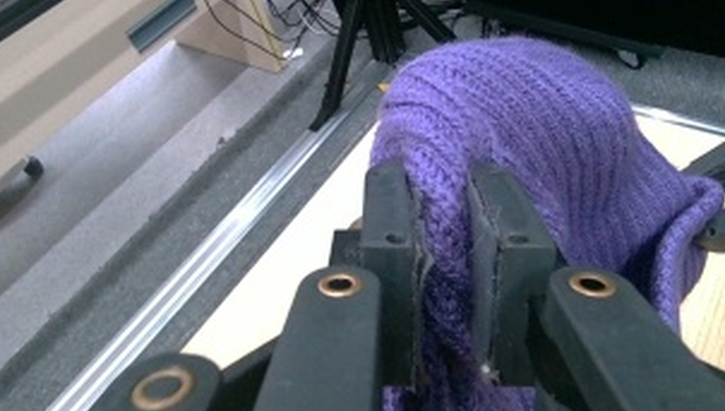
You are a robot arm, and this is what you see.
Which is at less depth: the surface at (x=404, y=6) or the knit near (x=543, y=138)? knit near (x=543, y=138)
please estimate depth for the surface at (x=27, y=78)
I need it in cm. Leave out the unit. 116.5
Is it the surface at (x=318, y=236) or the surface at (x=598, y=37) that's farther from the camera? surface at (x=598, y=37)
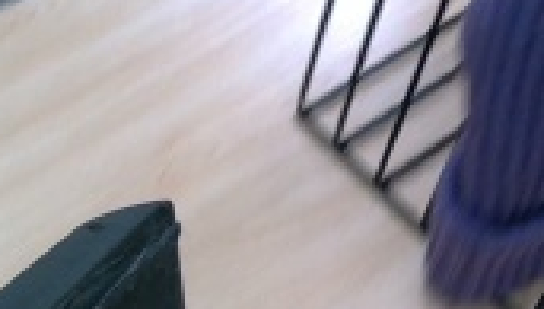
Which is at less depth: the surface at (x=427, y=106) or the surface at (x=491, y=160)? surface at (x=491, y=160)
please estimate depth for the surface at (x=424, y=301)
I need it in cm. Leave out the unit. 27.4
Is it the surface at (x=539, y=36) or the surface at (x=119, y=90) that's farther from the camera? surface at (x=119, y=90)
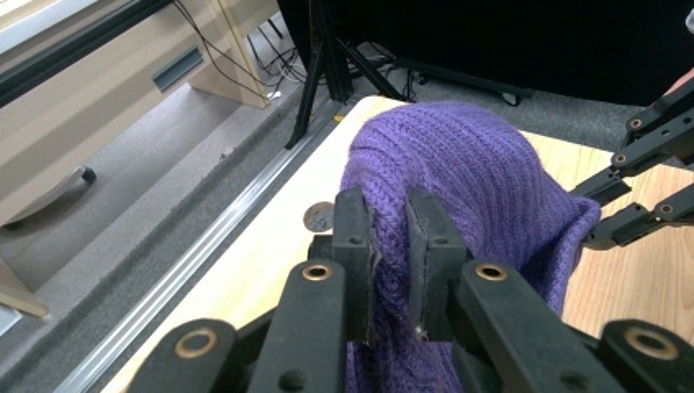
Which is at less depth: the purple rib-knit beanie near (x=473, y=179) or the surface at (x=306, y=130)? purple rib-knit beanie near (x=473, y=179)
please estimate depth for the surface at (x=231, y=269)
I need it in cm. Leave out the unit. 44.8
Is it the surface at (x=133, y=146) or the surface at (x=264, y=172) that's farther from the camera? surface at (x=133, y=146)
